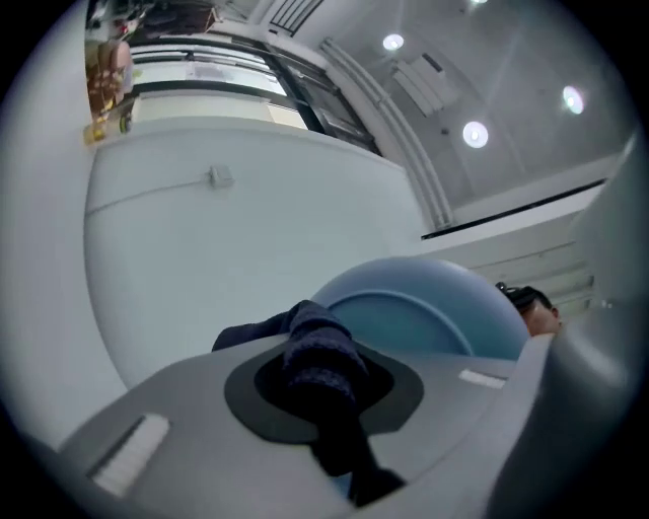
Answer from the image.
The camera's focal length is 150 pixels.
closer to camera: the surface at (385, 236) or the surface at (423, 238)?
the surface at (385, 236)

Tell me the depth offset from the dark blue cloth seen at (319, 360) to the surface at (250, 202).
approx. 51.0 cm

